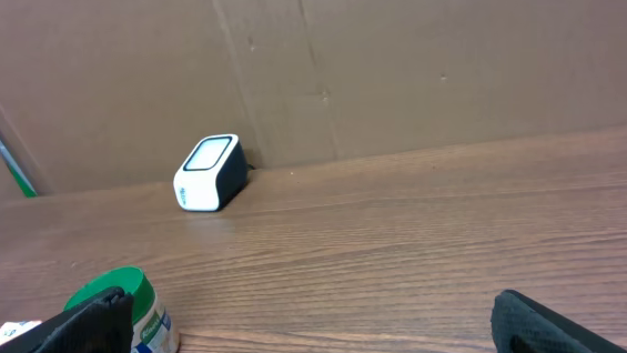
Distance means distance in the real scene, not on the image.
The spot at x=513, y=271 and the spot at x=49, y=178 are 106.2 cm apart.
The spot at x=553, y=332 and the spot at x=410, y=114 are 54.5 cm apart.
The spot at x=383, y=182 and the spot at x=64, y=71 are 68.9 cm apart.
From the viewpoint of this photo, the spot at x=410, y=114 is 58.7 cm away.
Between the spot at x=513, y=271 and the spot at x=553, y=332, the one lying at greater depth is the spot at x=513, y=271.
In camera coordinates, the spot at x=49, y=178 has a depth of 93.6 cm.
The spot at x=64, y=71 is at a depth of 74.5 cm.
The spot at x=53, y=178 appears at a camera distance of 93.1 cm.
